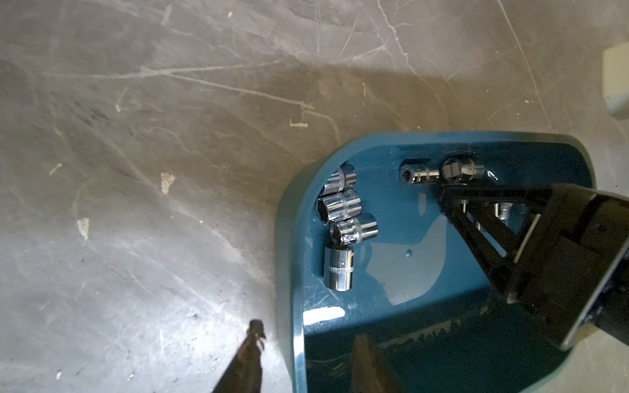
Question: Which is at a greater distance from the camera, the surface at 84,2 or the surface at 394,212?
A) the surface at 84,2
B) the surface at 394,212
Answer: B

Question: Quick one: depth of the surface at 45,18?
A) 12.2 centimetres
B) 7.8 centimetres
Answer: A

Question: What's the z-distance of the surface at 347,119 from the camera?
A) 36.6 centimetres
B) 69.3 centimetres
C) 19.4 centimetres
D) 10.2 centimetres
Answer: C

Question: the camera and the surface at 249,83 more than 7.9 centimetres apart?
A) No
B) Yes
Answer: B

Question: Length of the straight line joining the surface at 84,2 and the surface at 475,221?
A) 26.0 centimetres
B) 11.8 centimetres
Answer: A

